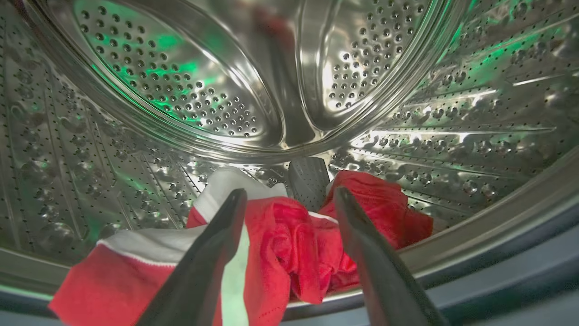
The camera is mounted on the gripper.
What is the depth value of pixel x=325, y=43, in cm? Digits only.

28.5

